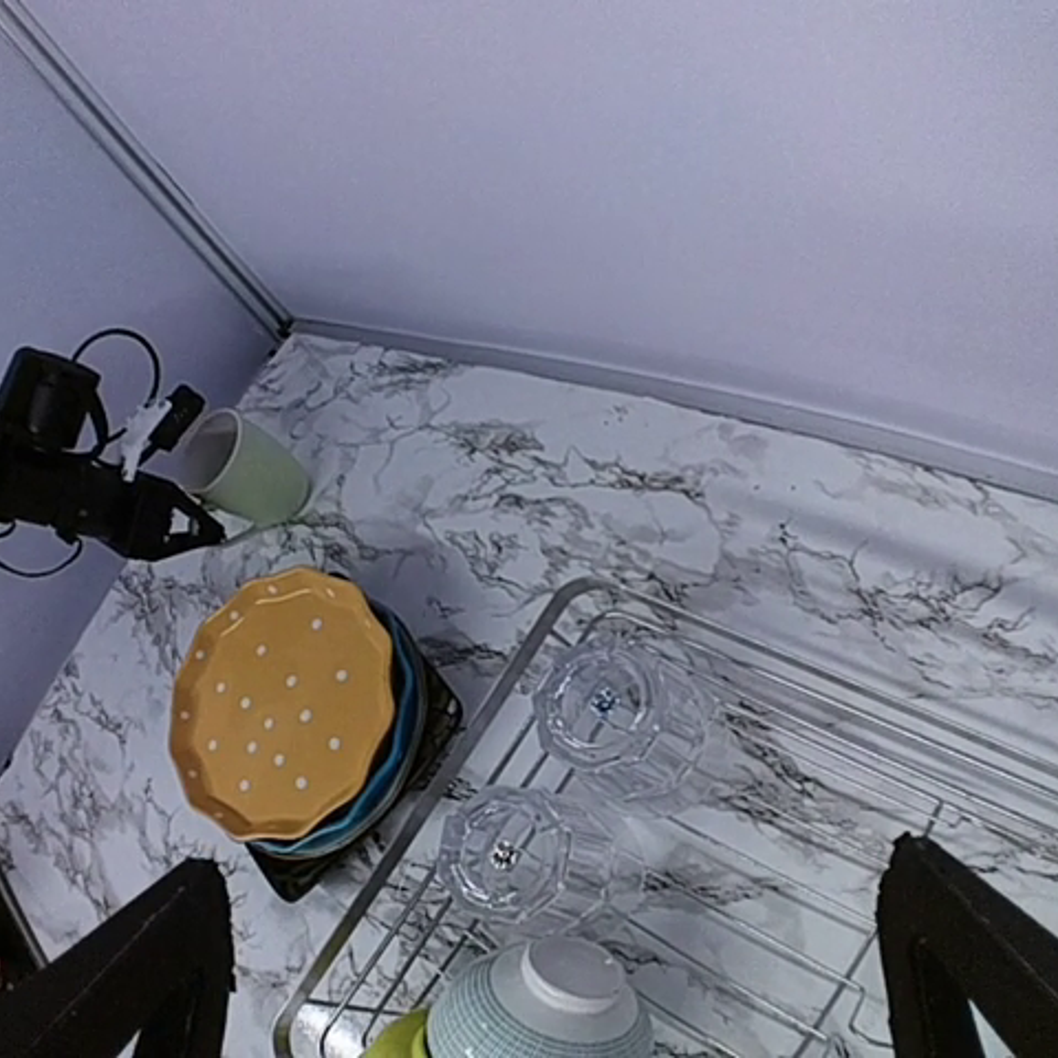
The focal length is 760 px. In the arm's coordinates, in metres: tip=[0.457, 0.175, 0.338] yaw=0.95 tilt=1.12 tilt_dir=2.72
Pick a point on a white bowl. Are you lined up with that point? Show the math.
White bowl: pixel (552, 997)
Going straight down, the gripper lands at: (786, 952)
Offset right in the picture ~ -0.093 m
Offset up in the picture ~ -0.015 m
Picture right, in the arm's axes = (cos(yaw), sin(yaw)) = (cos(0.95), sin(0.95)) = (0.582, 0.813)
Picture up, in the arm's axes = (-sin(yaw), cos(yaw)) = (-0.813, 0.582)
Move = offset right * picture right + offset up * picture up = -0.093 * (0.582, 0.813) + (-0.015) * (-0.813, 0.582) = (-0.042, -0.084) m
New position = tip + move = (0.457, 0.175) + (-0.042, -0.084) = (0.415, 0.091) m
Distance to move = sqrt((-0.042)**2 + (-0.084)**2) = 0.094 m
Lined up (within 0.02 m)? 0.094 >= 0.02, so no
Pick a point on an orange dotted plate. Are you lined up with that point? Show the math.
Orange dotted plate: pixel (283, 693)
Going straight down, the gripper lands at: (786, 952)
Offset right in the picture ~ -0.309 m
Offset up in the picture ~ 0.181 m
Picture right, in the arm's axes = (cos(yaw), sin(yaw)) = (cos(0.95), sin(0.95)) = (0.582, 0.813)
Picture up, in the arm's axes = (-sin(yaw), cos(yaw)) = (-0.813, 0.582)
Move = offset right * picture right + offset up * picture up = -0.309 * (0.582, 0.813) + 0.181 * (-0.813, 0.582) = (-0.327, -0.146) m
New position = tip + move = (0.457, 0.175) + (-0.327, -0.146) = (0.130, 0.029) m
Distance to move = sqrt((-0.327)**2 + (-0.146)**2) = 0.358 m
Lined up (within 0.02 m)? 0.358 >= 0.02, so no
